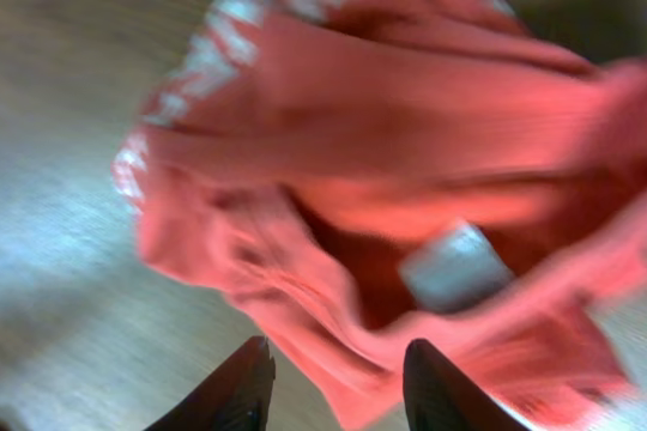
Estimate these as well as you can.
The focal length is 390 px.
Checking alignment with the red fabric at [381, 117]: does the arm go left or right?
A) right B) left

A) right

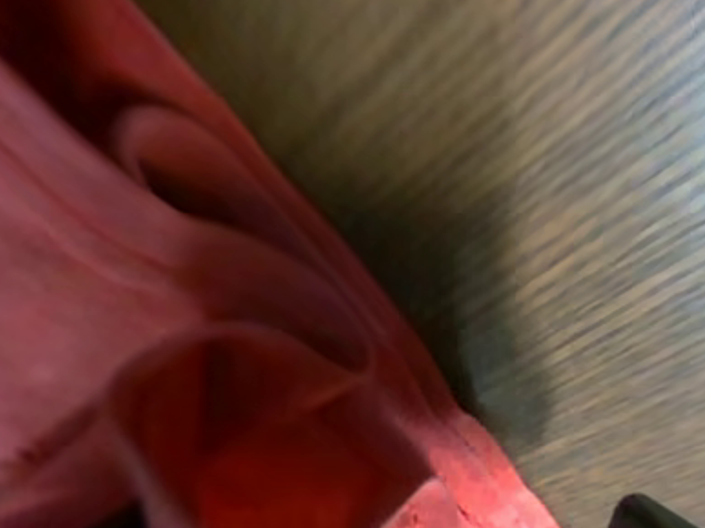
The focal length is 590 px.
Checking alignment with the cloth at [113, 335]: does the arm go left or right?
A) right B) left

B) left

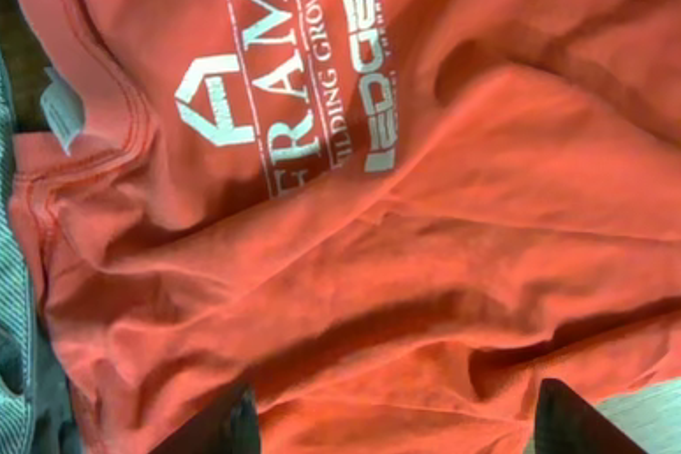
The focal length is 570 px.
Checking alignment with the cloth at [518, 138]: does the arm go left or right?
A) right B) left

A) right

